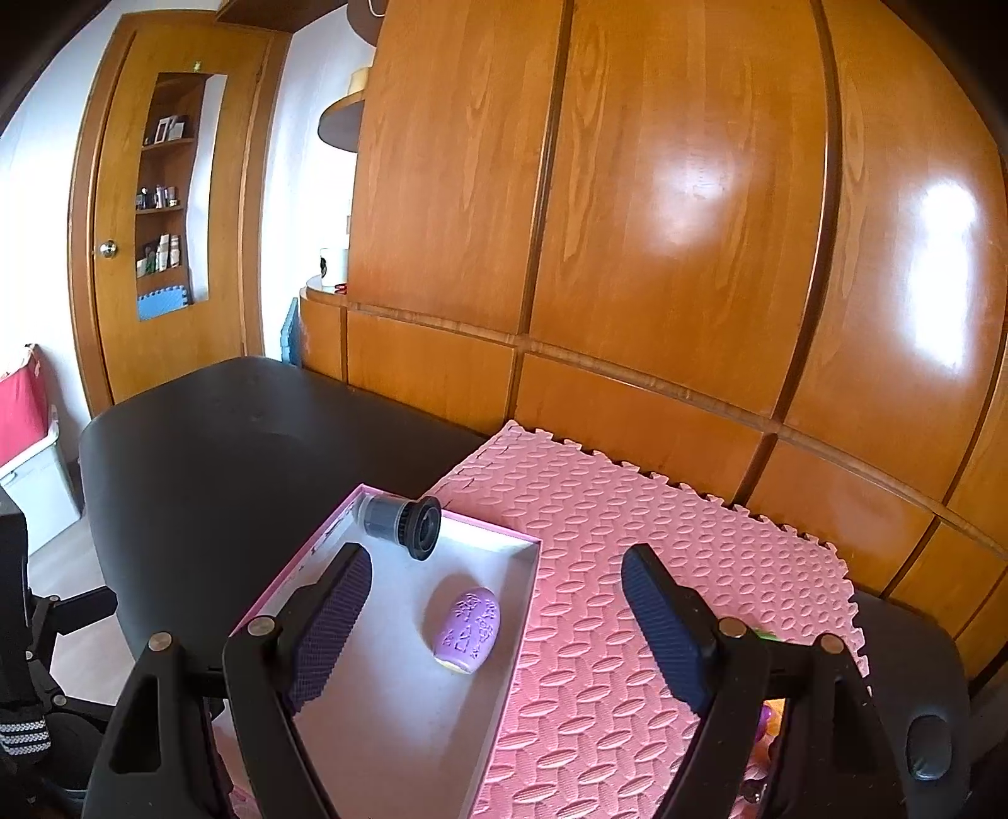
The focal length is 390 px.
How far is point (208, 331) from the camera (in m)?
1.444
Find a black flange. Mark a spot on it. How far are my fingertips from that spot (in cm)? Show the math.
Where the fingertips would meet: pixel (499, 545), depth: about 12.9 cm
Black flange: pixel (402, 523), depth: about 31.4 cm
Ahead = object depth - fingertip depth = 31.4 - 12.9 = 18.5 cm
Right of the fingertips: about -7.9 cm
Down from the fingertips: about 3.5 cm
Total distance = sqrt(ahead^2 + right^2 + down^2) = sqrt(18.5^2 + (-7.9)^2 + 3.5^2) = 20.4 cm
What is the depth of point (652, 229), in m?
0.396
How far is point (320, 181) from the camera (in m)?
1.189
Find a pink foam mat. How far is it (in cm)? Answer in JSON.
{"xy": [583, 588], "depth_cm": 33.4}
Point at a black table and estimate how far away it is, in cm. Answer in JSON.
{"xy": [220, 441], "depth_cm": 49.8}
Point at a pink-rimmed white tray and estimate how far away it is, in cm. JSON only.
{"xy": [390, 706], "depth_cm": 20.9}
